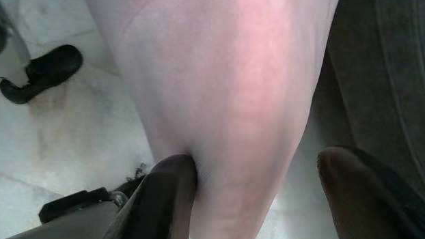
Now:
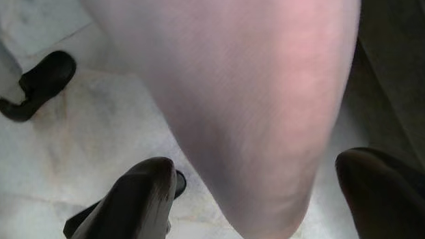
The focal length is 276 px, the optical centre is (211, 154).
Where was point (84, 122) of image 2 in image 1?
[79, 116]
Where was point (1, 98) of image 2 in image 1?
[4, 79]
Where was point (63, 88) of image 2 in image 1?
[66, 80]
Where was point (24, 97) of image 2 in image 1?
[26, 82]
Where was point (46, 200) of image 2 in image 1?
[26, 183]
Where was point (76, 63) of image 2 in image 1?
[83, 60]
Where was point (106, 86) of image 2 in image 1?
[107, 86]
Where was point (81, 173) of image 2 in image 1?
[66, 163]
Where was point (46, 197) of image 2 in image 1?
[27, 180]
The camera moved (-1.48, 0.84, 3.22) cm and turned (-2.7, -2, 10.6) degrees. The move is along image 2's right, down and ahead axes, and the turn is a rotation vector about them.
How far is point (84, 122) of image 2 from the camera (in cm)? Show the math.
In image 1: (79, 116)
Lens distortion: small
With the camera's turn undone = (79, 116) rotated by (2.7, 2, -10.6) degrees = (84, 127)
Parallax in y = 127 - 122 = 5 px, too small to triangulate
Depth by eye ≈ 60.3 cm
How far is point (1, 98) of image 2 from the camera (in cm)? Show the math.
In image 1: (4, 79)
Lens distortion: small
With the camera's turn undone = (4, 79) rotated by (2.7, 2, -10.6) degrees = (5, 105)
Parallax in y = 105 - 98 = 7 px, too small to triangulate
Depth by eye ≈ 57.4 cm
